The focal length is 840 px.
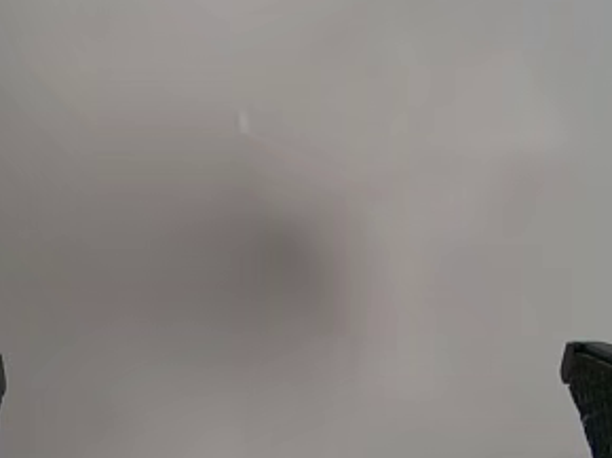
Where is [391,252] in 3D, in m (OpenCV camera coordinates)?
(0.014, 0.004, 0.138)

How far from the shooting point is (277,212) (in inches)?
5.38

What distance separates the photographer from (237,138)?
13.8 centimetres

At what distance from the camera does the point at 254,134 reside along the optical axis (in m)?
0.139

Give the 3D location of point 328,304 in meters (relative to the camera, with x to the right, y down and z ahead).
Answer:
(0.003, 0.012, 0.135)

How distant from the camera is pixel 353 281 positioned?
13.6 centimetres

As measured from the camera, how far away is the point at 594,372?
97 millimetres

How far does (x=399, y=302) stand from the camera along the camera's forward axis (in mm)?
137

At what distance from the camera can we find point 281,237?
0.445 ft

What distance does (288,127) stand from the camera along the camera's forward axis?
14.0 centimetres

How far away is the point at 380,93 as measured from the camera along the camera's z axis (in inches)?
5.66
